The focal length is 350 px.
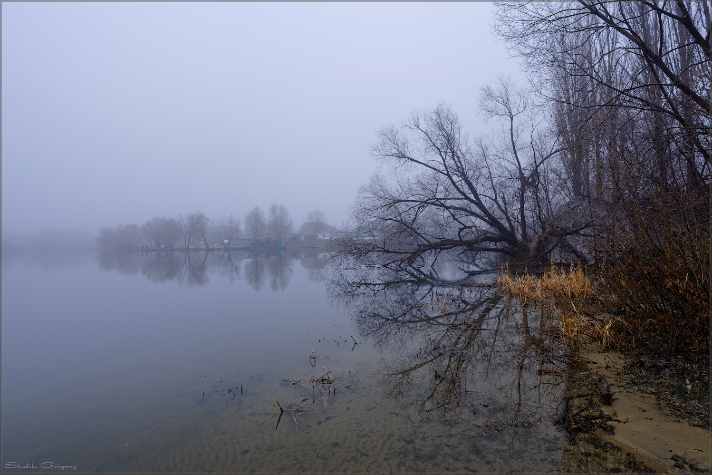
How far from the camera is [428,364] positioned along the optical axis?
16.9 feet

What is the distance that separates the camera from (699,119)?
565cm

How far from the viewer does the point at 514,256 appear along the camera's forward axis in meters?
16.1

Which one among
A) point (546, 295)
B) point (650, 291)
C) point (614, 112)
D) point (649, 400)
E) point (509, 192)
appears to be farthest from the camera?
point (509, 192)

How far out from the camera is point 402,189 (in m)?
16.0

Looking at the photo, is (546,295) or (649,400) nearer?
(649,400)

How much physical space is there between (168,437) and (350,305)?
7.02 m

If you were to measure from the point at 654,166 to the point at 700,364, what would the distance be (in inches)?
134

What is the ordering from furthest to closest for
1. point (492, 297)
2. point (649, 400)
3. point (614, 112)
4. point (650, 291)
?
1. point (492, 297)
2. point (614, 112)
3. point (650, 291)
4. point (649, 400)

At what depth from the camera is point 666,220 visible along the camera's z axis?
13.6 ft

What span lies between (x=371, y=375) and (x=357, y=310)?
16.0 ft

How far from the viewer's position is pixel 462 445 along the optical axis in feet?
10.3

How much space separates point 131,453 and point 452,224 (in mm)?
18684

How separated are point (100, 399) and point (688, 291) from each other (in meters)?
7.37

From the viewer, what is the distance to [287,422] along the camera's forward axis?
12.5 feet

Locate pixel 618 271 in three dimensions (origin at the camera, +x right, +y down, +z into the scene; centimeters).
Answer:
(375, 48, 502)

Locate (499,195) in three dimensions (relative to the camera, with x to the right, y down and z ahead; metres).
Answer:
(6.70, -1.96, 16.41)

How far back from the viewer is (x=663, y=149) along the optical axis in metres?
5.69

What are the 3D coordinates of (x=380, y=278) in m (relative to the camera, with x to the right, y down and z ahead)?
(1.17, 1.91, 16.41)

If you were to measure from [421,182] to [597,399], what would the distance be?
13.1 m

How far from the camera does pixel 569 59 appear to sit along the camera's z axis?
765cm

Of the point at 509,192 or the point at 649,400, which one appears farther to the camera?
the point at 509,192

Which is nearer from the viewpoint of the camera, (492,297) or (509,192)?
(492,297)
